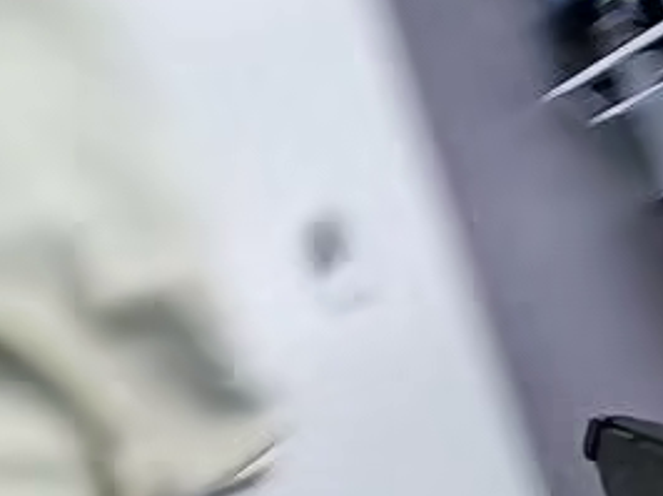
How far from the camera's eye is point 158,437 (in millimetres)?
256

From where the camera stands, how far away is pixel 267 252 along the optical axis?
0.370 meters

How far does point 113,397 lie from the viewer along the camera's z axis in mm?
250

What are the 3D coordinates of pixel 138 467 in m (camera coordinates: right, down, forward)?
(-0.065, 0.073, 0.242)

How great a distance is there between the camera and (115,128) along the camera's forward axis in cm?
32.6

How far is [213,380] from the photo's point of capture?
11.55 inches

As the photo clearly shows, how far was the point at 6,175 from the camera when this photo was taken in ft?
0.865

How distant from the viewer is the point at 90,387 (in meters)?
0.244

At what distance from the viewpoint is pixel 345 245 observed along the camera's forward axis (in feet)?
1.423

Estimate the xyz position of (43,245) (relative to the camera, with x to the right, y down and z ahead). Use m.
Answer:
(-0.101, -0.002, 0.261)

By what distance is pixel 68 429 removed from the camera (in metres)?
0.228
